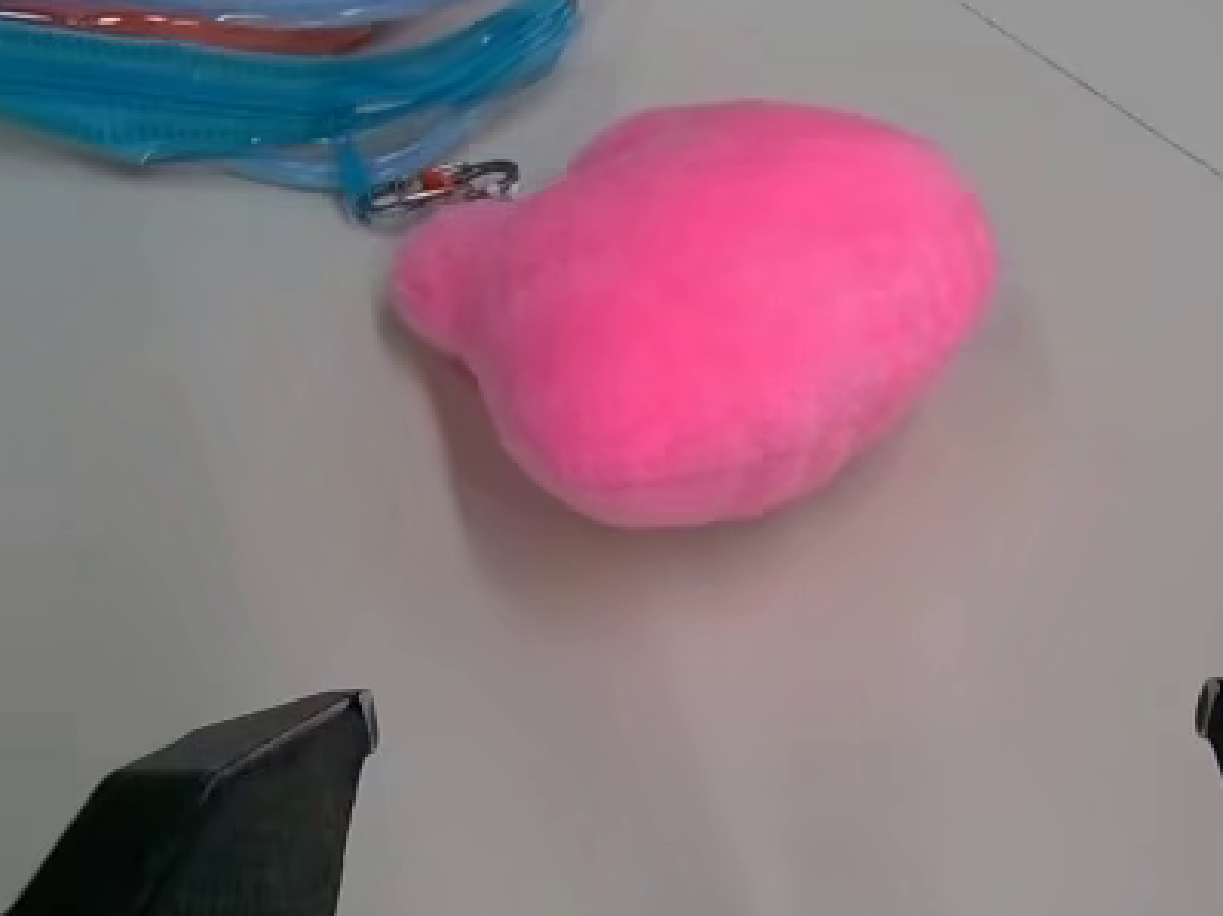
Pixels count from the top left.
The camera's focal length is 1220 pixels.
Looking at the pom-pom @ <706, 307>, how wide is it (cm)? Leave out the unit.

9.2

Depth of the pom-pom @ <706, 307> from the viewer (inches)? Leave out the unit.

7.3

